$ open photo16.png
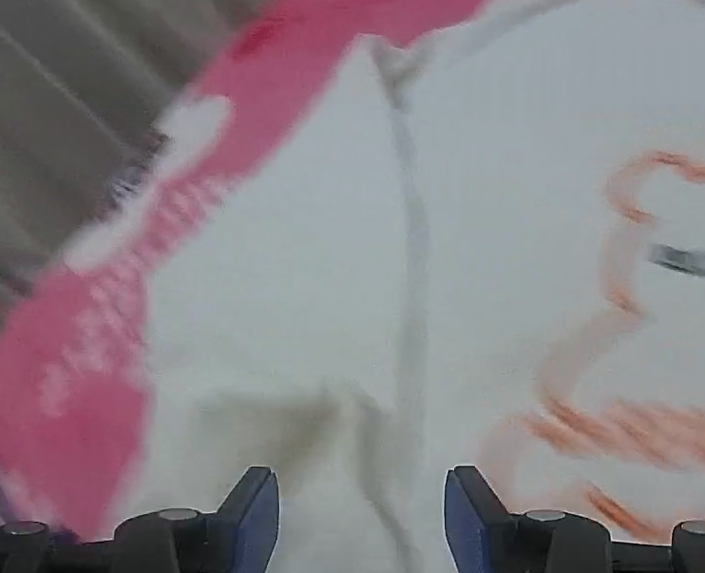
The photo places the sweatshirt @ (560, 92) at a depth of 35 centimeters.
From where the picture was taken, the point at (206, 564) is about 9 centimeters away.
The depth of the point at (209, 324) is 41 centimeters.
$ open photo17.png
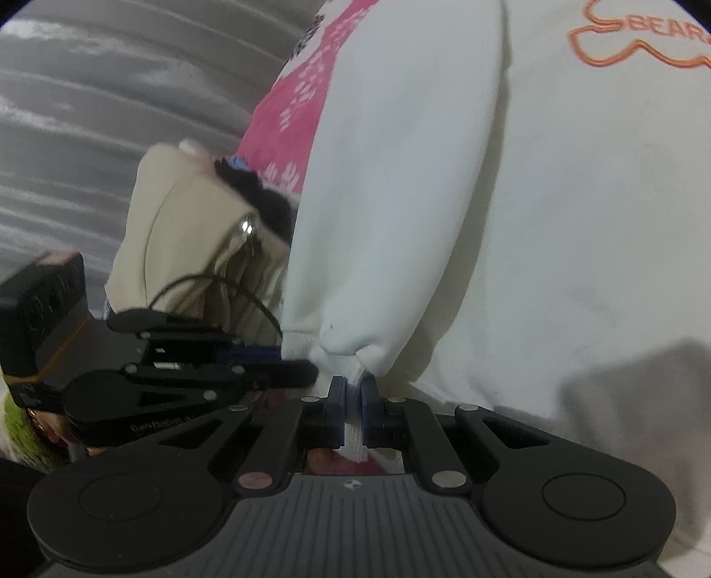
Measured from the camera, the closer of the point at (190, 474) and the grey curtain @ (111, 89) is the point at (190, 474).
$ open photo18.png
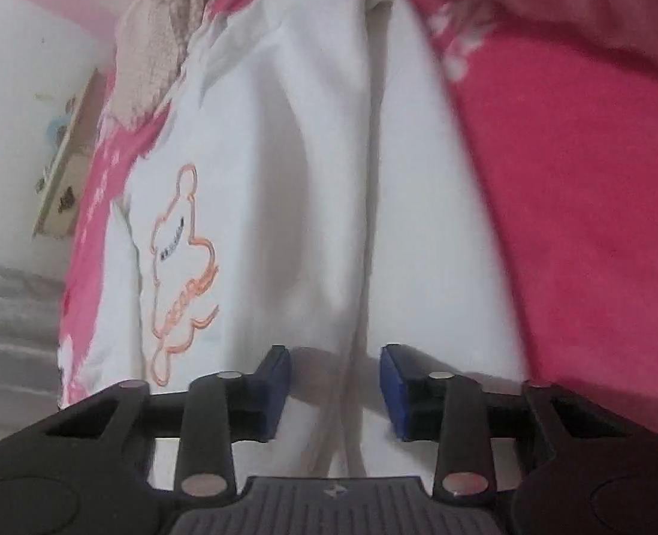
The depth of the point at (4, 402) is 115 centimeters.
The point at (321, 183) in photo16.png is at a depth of 42 centimeters.
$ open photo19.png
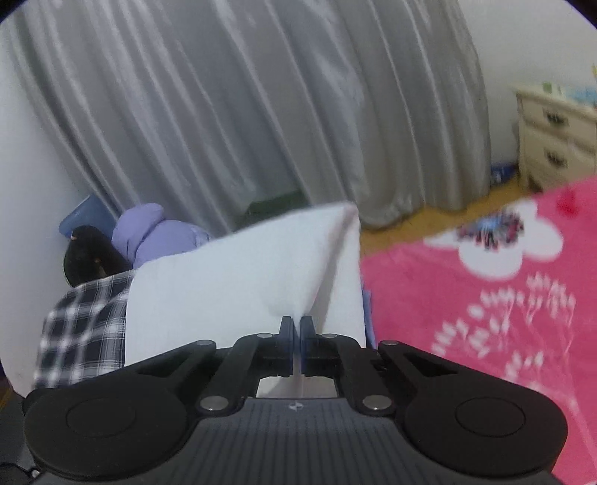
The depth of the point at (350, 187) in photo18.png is 19 centimeters.
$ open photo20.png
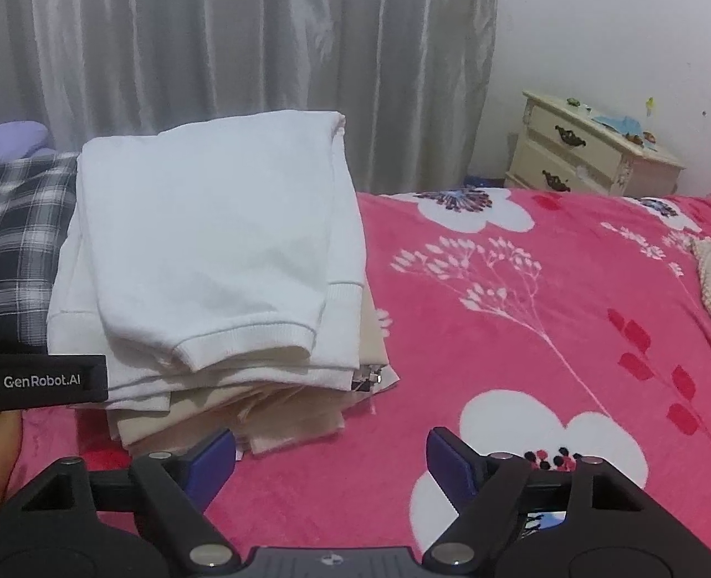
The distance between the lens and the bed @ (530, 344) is 40 centimeters.
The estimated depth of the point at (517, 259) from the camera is 51 centimeters.
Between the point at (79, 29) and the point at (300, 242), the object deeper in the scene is the point at (79, 29).
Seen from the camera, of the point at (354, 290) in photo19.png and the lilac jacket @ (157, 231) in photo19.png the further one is the lilac jacket @ (157, 231) in photo19.png.
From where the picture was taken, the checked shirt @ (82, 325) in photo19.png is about 28 centimeters away.
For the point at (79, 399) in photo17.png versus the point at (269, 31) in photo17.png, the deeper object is the point at (269, 31) in photo17.png.
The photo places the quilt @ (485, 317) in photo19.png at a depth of 26 centimeters.
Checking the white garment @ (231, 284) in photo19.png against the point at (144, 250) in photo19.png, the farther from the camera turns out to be the point at (144, 250) in photo19.png.
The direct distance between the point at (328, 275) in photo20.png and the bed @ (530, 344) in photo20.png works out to 25 centimeters.
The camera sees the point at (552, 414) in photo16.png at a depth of 25 centimeters.
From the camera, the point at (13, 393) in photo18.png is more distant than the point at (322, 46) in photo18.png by 94 centimeters.
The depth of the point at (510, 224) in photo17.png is 16 centimeters.
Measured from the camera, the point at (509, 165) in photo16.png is 34 centimeters away.
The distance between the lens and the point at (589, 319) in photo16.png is 27 centimeters.
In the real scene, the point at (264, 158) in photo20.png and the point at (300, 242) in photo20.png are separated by 10 centimeters, point to point.
